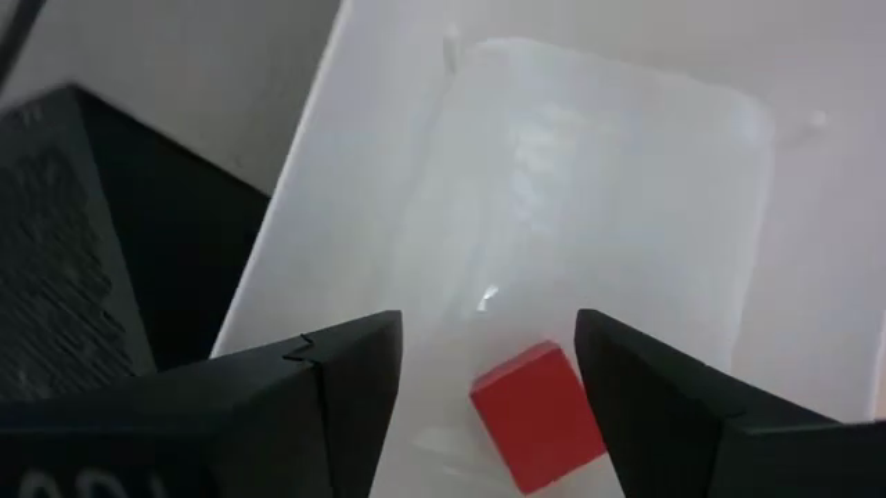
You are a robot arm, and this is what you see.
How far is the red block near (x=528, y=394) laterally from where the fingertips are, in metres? 0.011 right
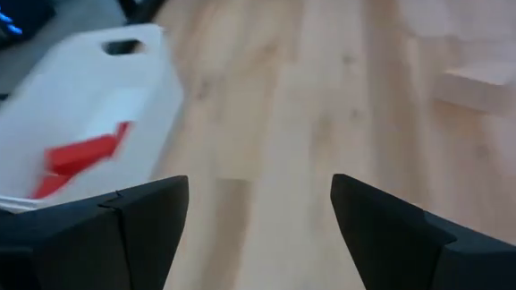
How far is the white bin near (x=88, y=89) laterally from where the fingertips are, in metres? 0.189 left
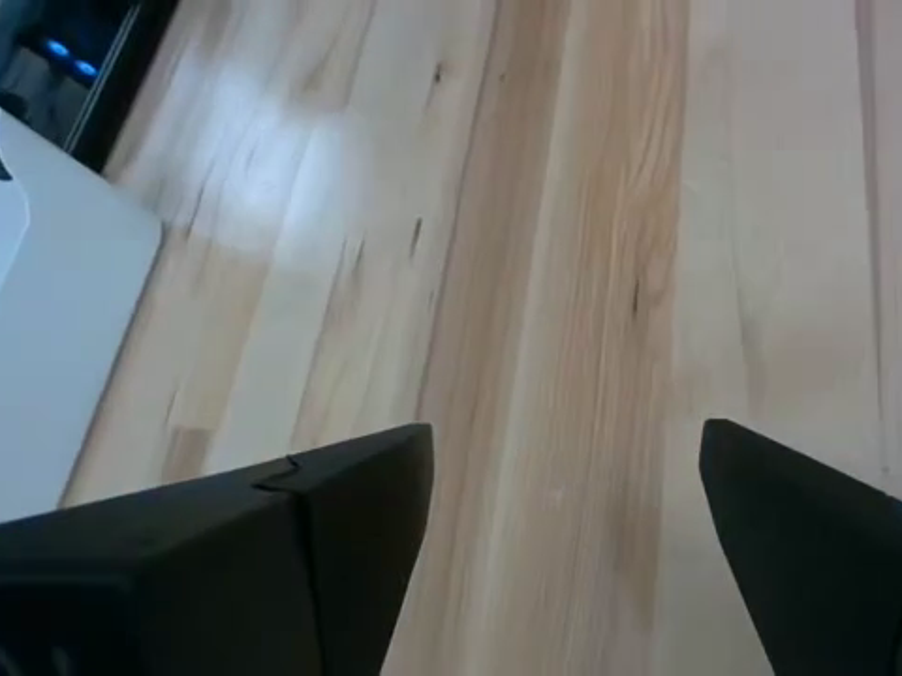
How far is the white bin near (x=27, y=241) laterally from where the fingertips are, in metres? 0.223 left
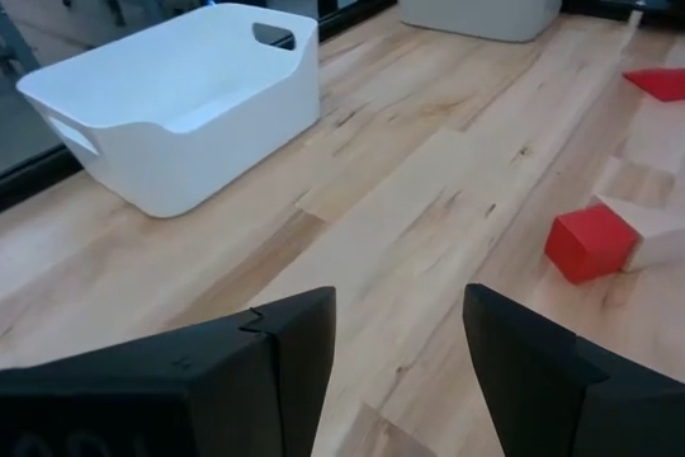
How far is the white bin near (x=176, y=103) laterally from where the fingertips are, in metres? 0.189 left
